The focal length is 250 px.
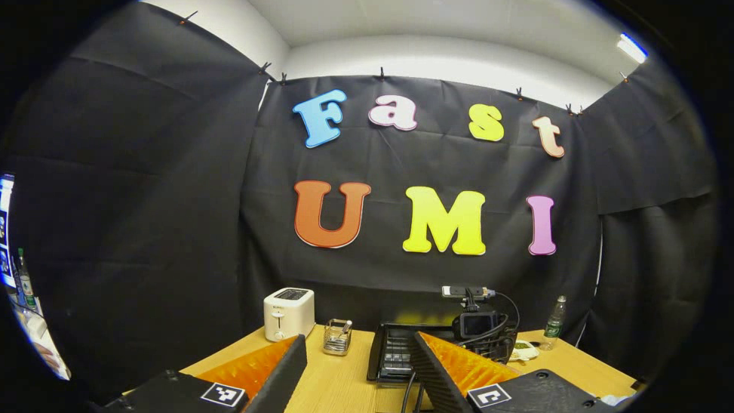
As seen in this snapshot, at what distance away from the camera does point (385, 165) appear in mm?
1016

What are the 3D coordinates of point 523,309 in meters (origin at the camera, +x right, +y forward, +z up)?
(0.683, 0.790, -0.480)

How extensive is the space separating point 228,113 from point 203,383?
3.684ft

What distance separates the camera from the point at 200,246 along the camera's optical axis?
0.741m

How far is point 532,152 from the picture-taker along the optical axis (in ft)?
3.195

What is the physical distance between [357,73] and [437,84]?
52.7cm

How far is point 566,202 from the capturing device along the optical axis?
0.869 metres

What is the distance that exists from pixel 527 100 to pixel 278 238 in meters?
1.582

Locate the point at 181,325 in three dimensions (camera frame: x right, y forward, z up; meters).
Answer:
(-0.688, 0.581, -0.469)

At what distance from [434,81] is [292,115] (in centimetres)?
78.9

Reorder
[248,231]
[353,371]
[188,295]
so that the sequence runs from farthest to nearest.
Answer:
[248,231] → [188,295] → [353,371]

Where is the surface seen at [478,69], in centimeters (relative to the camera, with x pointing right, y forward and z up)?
(75.2, 126.6, 109.3)

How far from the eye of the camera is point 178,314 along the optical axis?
0.587m

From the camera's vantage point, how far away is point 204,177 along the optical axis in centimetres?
77.5

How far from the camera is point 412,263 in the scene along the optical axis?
883mm

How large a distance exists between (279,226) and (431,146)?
0.761 m

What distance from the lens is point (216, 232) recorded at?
0.819 meters

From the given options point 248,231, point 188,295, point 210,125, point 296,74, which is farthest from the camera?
point 296,74

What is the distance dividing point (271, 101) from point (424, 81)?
2.709 ft

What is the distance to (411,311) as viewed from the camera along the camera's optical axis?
2.714 feet

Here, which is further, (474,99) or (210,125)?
(474,99)

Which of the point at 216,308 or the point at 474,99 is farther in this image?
the point at 474,99

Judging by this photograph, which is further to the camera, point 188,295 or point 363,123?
point 363,123
